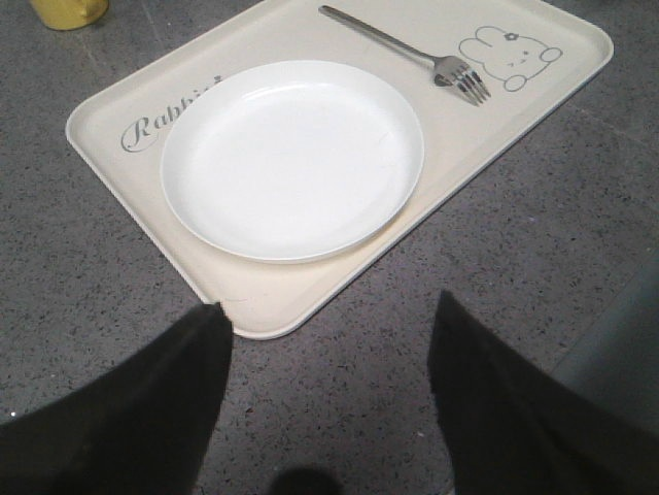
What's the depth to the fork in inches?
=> 16.0 inches
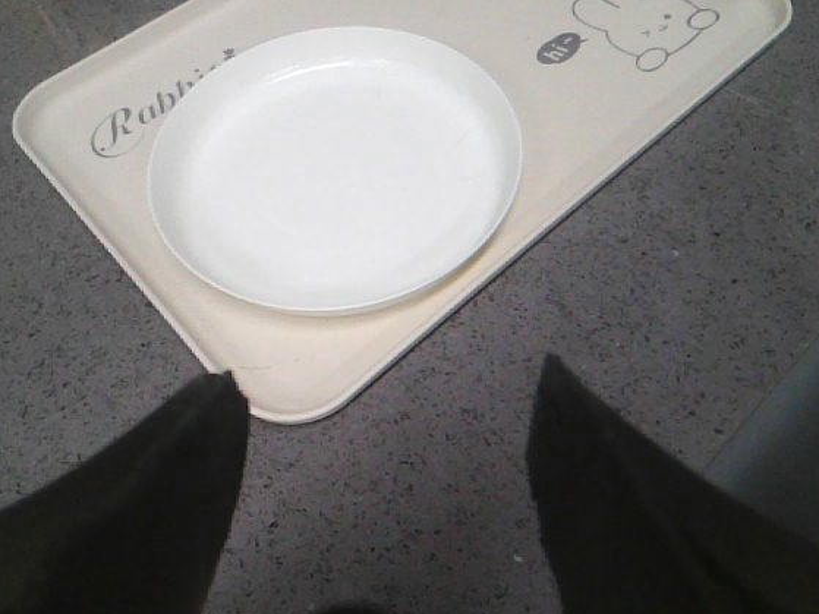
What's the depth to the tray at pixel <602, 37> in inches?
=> 16.3 inches
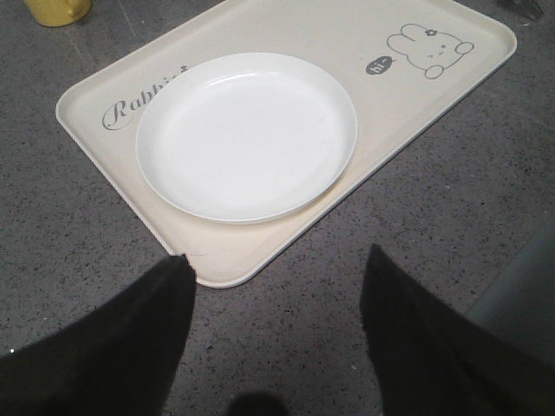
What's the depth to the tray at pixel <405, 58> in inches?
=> 16.3 inches
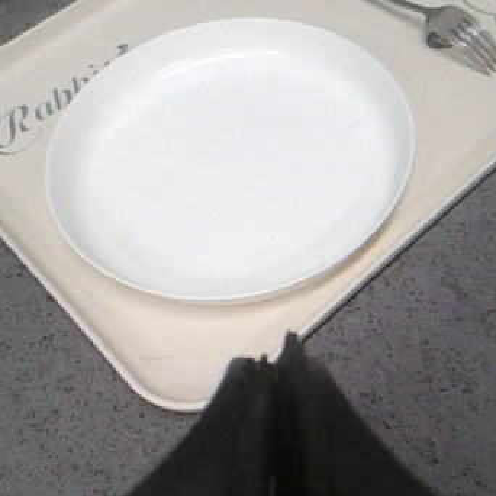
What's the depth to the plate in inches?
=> 14.6 inches
